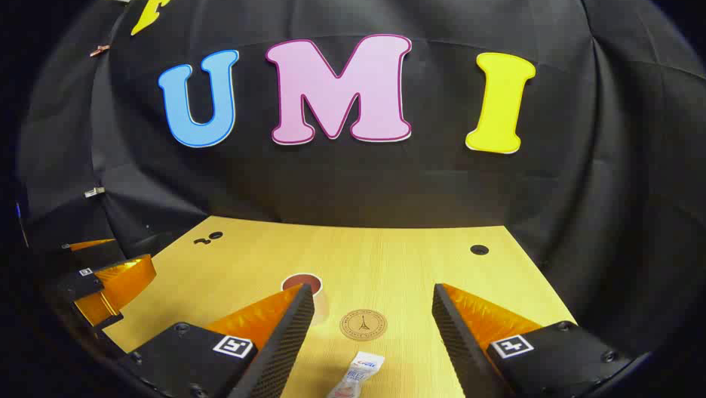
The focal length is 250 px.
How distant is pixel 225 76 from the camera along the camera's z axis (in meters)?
0.511

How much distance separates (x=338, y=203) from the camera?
724 mm

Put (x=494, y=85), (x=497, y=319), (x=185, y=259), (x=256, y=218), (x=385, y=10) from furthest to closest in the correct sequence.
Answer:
(x=256, y=218) → (x=185, y=259) → (x=494, y=85) → (x=385, y=10) → (x=497, y=319)

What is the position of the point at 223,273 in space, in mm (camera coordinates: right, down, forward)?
(-365, 238, 579)

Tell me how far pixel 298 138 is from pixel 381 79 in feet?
0.885

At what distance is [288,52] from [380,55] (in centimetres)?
22.9

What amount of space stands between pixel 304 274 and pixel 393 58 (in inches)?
22.40

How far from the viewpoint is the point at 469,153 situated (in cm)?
58.4

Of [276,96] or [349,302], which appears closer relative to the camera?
[349,302]

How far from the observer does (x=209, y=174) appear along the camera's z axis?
2.320ft

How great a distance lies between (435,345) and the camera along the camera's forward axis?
1.123 feet

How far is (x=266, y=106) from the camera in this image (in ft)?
1.844

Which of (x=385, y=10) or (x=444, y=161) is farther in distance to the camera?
(x=444, y=161)

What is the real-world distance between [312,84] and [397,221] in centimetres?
51.1

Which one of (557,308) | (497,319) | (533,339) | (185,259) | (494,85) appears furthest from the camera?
(185,259)

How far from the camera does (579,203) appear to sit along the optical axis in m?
0.576

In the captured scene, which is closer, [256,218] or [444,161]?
[444,161]

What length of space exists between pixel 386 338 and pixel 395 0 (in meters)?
0.823

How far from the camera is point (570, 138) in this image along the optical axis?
1.637 ft

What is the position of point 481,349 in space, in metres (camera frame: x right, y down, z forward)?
(0.051, 0.073, 0.072)

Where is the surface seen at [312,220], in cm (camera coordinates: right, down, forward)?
(-13.2, 7.9, 78.1)

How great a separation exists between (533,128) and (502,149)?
0.406 ft

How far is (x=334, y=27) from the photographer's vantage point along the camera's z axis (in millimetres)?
436
